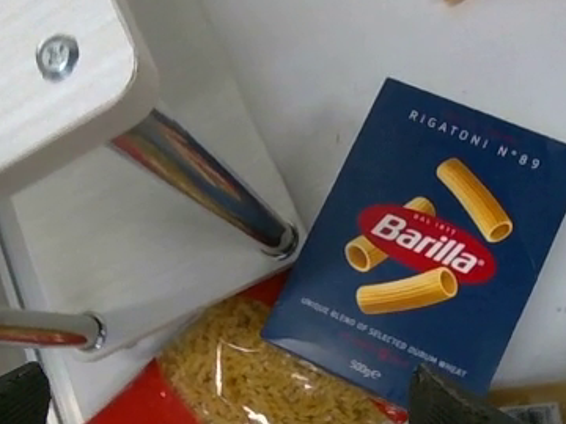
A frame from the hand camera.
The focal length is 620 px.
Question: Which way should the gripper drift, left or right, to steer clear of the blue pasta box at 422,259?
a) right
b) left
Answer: b) left

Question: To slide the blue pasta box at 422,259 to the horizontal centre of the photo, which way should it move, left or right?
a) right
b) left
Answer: b) left

